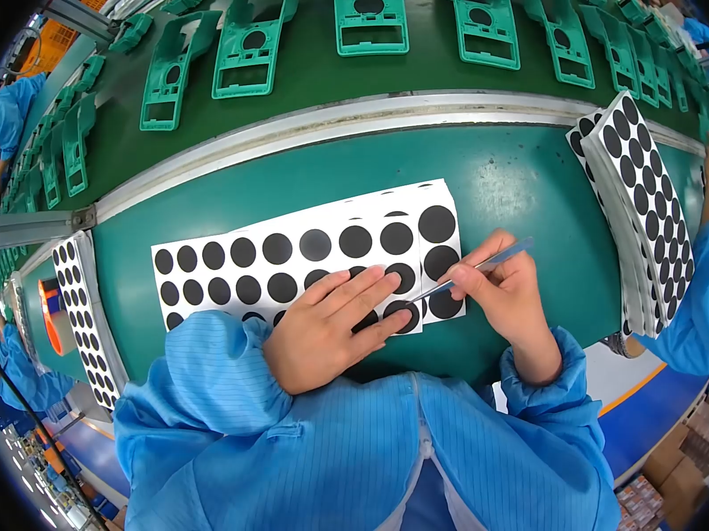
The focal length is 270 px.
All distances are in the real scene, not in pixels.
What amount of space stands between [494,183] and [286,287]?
235 millimetres

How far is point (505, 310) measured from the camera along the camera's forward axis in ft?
0.632

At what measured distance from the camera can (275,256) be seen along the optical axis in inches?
9.96

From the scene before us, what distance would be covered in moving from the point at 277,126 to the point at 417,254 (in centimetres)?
19.5

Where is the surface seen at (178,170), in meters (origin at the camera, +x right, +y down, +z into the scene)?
(-0.214, -0.114, 0.264)

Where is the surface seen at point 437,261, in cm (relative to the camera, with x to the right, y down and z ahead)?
(7.7, -0.3, 24.6)

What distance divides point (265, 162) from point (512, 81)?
0.311 metres

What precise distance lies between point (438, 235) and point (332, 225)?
0.321ft

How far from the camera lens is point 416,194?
0.802ft

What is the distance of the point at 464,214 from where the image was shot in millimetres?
252

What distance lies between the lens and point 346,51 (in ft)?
0.755

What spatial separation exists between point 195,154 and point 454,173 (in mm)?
290

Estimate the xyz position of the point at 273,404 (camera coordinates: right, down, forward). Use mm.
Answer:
(-65, 110, 189)

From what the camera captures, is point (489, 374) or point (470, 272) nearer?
point (470, 272)

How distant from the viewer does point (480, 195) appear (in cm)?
24.7

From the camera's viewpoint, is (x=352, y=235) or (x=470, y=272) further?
(x=352, y=235)

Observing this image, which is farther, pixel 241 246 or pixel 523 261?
pixel 241 246

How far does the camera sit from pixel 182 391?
0.617 ft

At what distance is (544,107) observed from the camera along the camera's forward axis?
22.8cm

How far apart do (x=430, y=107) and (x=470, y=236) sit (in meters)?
0.140

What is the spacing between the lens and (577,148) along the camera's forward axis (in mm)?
225
